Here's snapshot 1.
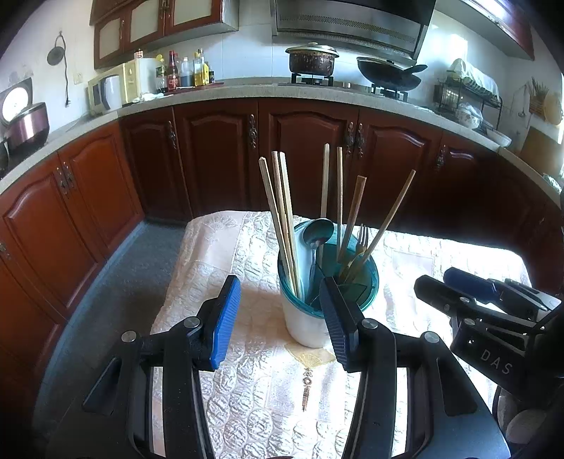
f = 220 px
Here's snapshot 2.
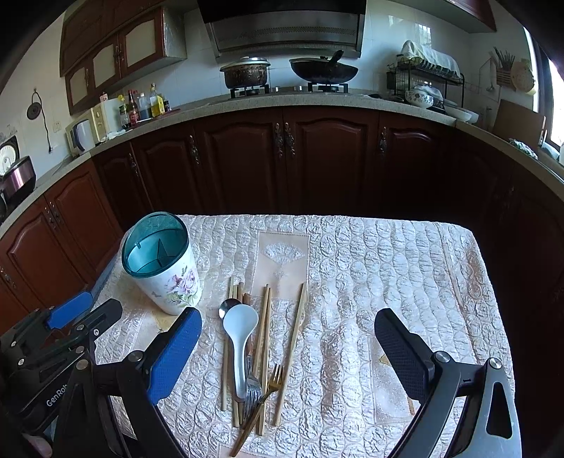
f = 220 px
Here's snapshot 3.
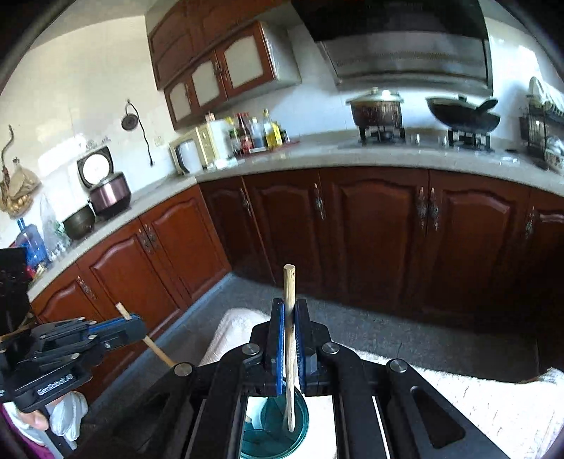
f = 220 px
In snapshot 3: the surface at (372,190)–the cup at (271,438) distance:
73.3 centimetres
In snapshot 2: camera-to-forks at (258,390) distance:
23.4 centimetres
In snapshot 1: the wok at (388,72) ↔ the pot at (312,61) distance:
34.4 centimetres
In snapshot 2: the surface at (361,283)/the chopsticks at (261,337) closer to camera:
The chopsticks at (261,337)
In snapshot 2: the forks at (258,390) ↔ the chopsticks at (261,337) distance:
8.3 centimetres
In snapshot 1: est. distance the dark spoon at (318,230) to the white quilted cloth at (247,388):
22.1 centimetres
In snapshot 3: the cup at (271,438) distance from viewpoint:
20.2 centimetres
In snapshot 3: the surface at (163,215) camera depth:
104.6 centimetres
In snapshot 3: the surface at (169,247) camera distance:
110.7 centimetres
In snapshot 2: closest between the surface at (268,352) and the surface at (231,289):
The surface at (268,352)
